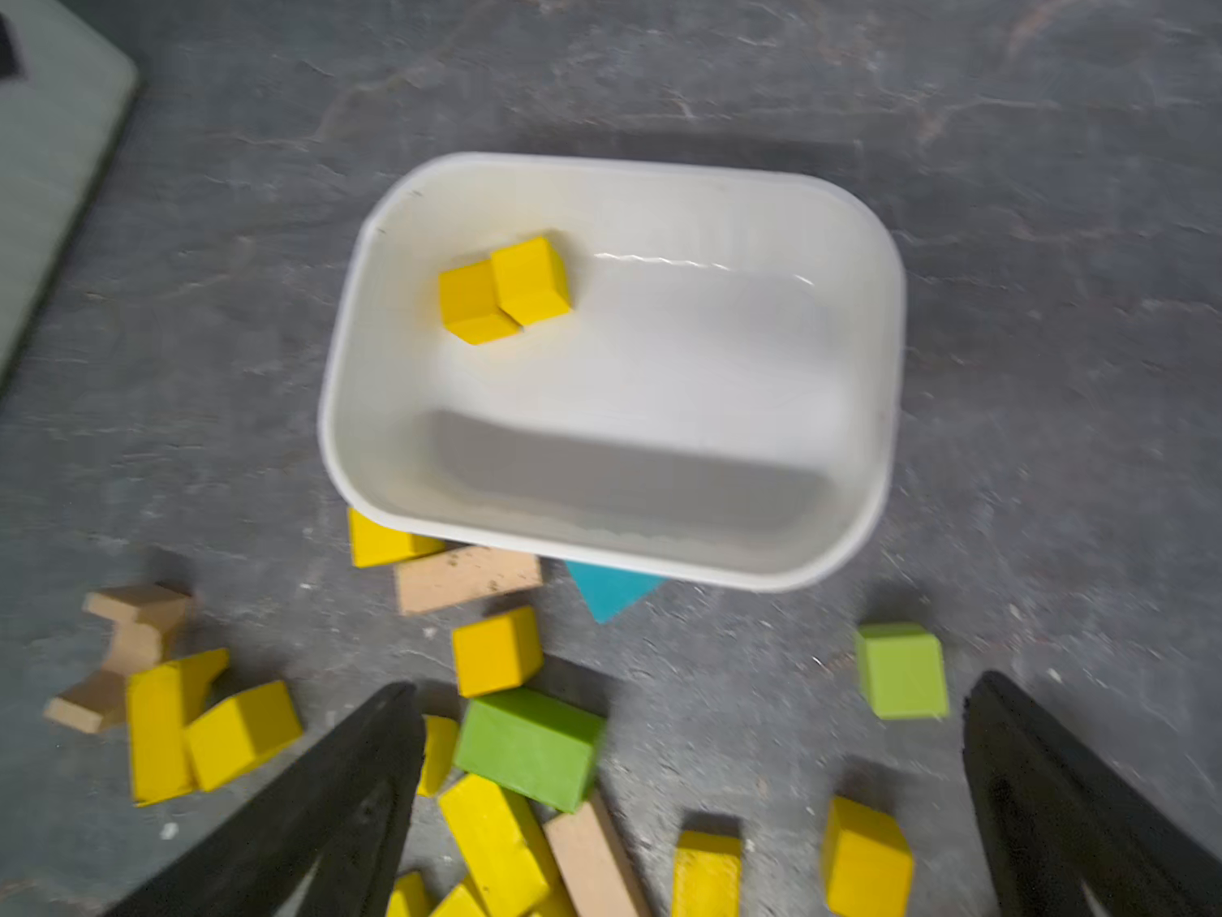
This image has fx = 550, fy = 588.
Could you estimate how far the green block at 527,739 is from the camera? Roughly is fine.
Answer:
0.25 m
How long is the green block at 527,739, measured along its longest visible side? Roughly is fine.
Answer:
0.06 m
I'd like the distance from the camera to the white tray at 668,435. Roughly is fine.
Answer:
0.29 m
